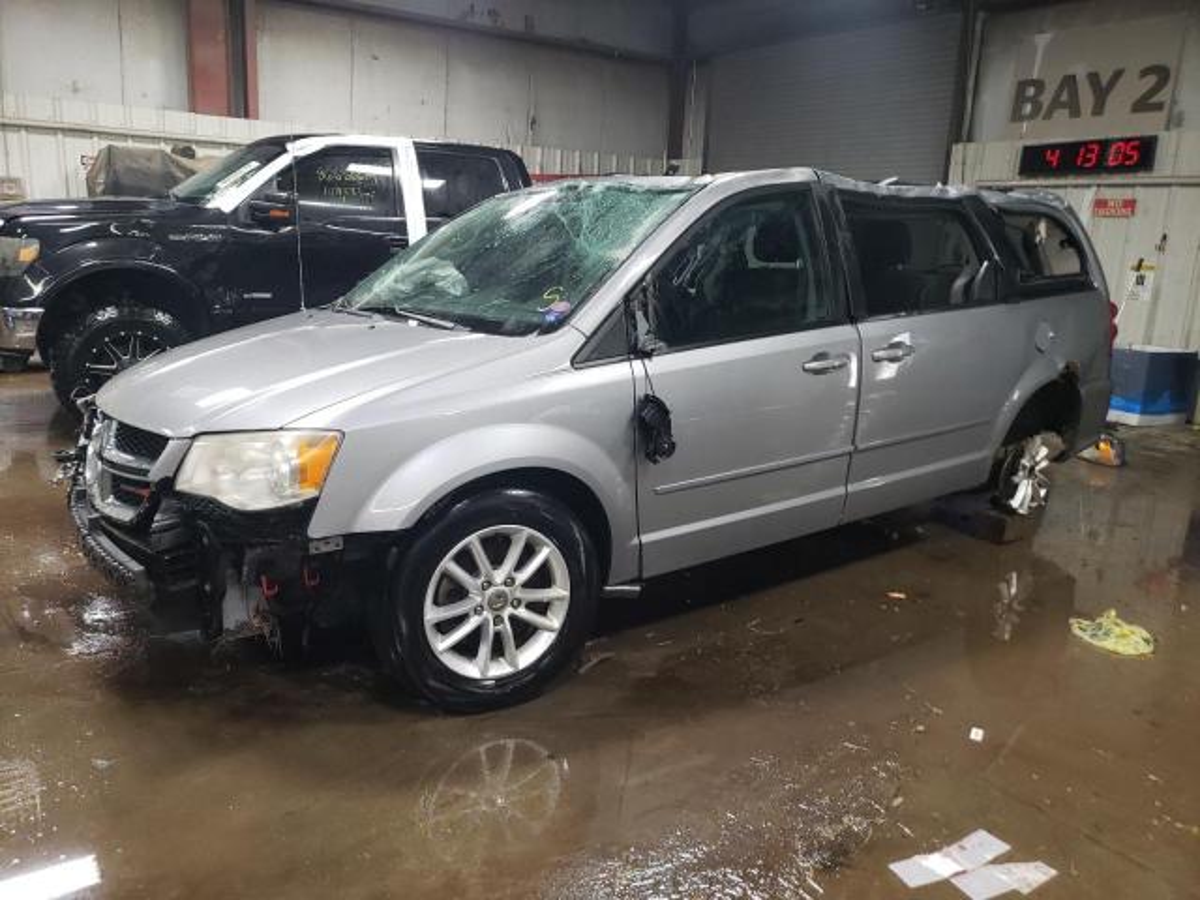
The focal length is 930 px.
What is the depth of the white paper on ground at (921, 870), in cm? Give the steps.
Opposite edges: (888, 865), (963, 870)
Real size ≈ 17.6 cm
Apparent size = √((963 - 888)² + (870 - 865)²) = 75 px
Depth = focal length · real size / apparent size = 930 · 17.6 / 75 = 218.2 cm
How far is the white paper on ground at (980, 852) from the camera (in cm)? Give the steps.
Opposite edges: (943, 851), (1010, 847)
Real size ≈ 16.2 cm
Apparent size = √((1010 - 943)² + (851 - 847)²) = 67 px
Depth = focal length · real size / apparent size = 930 · 16.2 / 67 = 224.9 cm
